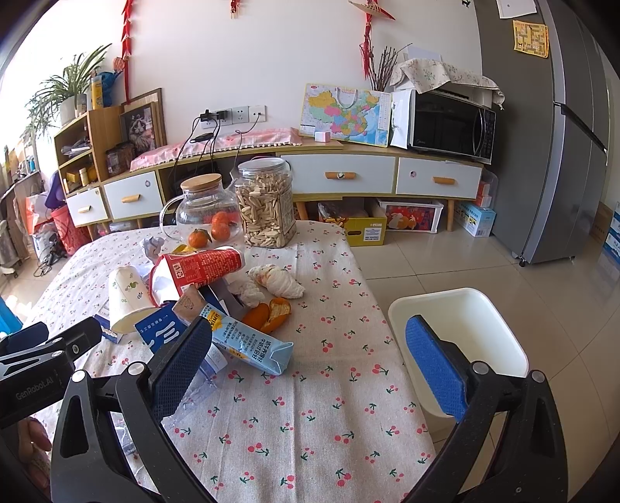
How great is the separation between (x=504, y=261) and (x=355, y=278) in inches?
40.70

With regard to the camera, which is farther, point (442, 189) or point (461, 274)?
point (442, 189)

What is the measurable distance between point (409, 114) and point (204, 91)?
0.976 m

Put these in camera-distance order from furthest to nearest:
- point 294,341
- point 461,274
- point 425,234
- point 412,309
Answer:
point 425,234
point 461,274
point 412,309
point 294,341

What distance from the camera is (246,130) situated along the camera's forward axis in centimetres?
105.5

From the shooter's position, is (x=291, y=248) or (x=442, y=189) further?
(x=442, y=189)

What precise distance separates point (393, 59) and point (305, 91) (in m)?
0.483

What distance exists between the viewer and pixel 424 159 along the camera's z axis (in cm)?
89.3

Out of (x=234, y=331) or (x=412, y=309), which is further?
(x=412, y=309)

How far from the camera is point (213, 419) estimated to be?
0.590 ft

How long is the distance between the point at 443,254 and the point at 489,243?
15.08 inches

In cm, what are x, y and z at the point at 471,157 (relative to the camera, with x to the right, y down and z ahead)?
(75.8, -45.0, 87.4)

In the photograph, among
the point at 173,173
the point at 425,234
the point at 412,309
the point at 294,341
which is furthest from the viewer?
the point at 425,234

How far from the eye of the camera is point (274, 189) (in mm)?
392

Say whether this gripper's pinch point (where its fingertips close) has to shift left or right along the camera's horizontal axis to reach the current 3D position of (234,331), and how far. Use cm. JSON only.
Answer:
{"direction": "left", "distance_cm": 6.8}

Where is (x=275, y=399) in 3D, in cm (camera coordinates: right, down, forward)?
(-3.5, 14.7, 20.5)

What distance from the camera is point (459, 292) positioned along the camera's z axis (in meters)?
0.395

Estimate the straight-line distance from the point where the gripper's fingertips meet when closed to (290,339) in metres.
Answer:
0.157

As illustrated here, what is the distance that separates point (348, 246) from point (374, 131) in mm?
793

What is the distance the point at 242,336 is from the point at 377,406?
15.1 cm

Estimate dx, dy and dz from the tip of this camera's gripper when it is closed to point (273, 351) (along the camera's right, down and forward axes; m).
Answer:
(-0.034, 0.051, 0.069)

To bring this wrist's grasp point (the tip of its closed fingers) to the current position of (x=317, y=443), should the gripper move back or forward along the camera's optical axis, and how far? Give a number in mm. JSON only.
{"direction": "forward", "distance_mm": 35}

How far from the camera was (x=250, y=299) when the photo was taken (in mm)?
278

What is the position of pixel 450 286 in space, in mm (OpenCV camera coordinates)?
(531, 128, 790)

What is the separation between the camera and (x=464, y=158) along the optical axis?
2.984ft

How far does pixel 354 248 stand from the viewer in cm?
101.3

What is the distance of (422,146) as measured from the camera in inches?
32.43
